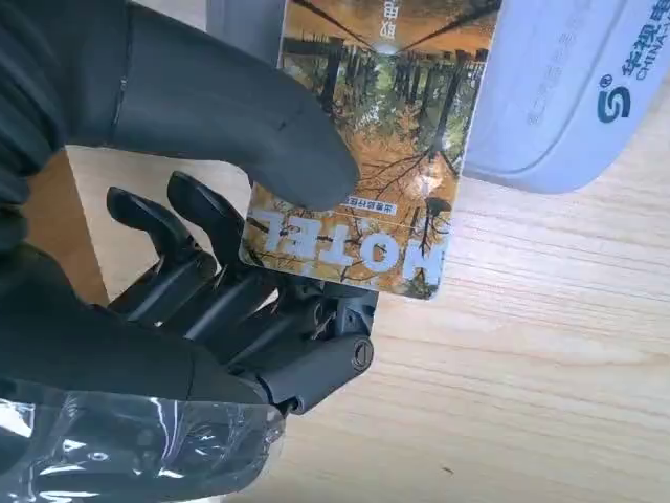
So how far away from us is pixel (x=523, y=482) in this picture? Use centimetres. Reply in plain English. About 25.1 cm.
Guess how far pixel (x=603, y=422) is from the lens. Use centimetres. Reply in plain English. 21.4 cm or so.
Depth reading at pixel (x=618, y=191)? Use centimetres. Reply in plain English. About 15.5 cm from the camera.
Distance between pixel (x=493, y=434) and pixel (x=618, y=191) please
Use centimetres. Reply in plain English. I'd say 14.2 cm.
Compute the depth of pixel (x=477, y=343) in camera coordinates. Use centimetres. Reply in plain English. Close to 20.5 cm.
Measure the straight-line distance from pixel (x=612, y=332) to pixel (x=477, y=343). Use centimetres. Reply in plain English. Straight line: 5.5 cm.
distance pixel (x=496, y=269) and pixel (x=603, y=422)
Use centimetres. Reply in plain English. Looks like 10.3 cm.
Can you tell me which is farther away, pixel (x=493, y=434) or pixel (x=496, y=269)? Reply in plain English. Pixel (x=493, y=434), it's more distant.
